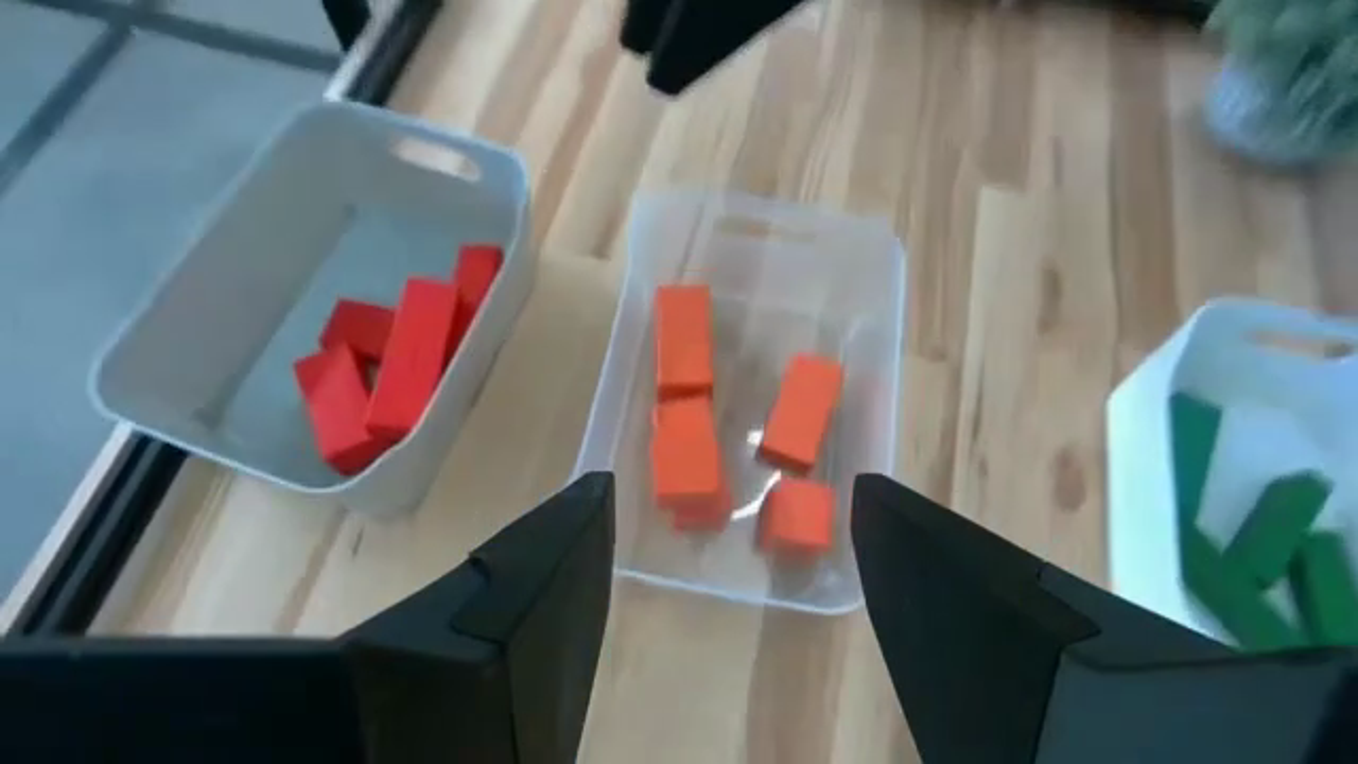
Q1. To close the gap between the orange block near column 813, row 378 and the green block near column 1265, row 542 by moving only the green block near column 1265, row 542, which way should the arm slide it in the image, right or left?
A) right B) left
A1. B) left

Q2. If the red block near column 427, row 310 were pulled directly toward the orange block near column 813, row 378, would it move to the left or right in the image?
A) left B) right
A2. B) right

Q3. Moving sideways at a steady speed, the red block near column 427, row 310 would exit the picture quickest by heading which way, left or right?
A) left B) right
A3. A) left

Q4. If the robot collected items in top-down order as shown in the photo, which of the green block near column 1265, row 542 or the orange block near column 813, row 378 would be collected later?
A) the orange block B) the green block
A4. B) the green block

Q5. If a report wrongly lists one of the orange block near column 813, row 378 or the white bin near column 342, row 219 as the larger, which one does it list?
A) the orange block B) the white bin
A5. A) the orange block

